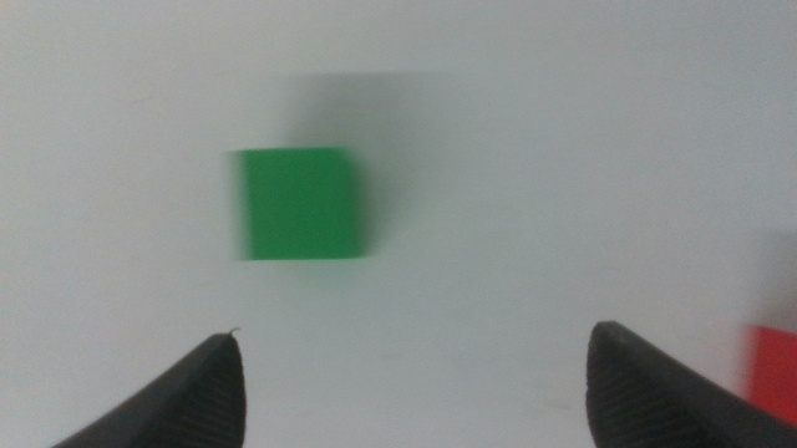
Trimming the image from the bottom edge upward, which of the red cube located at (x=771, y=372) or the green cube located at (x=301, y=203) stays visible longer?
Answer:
the green cube
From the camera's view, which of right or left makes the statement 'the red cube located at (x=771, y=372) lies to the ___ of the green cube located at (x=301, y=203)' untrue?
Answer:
left
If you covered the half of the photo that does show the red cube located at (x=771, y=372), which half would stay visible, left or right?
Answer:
left
